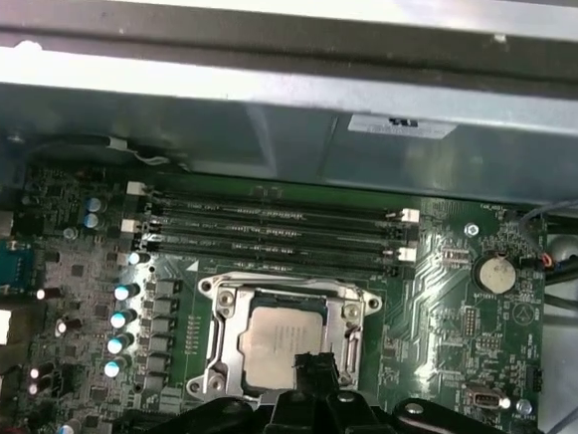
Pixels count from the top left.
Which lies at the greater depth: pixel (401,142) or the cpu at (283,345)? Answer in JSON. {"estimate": "cpu at (283,345)"}
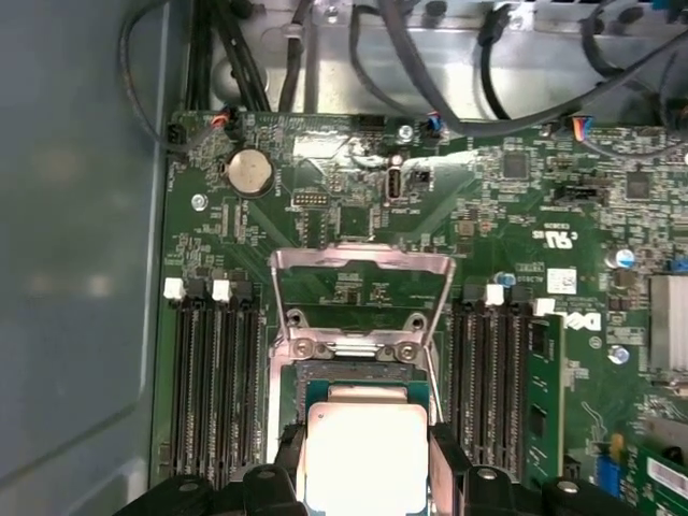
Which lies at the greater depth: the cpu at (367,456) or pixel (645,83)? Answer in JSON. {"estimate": "pixel (645,83)"}
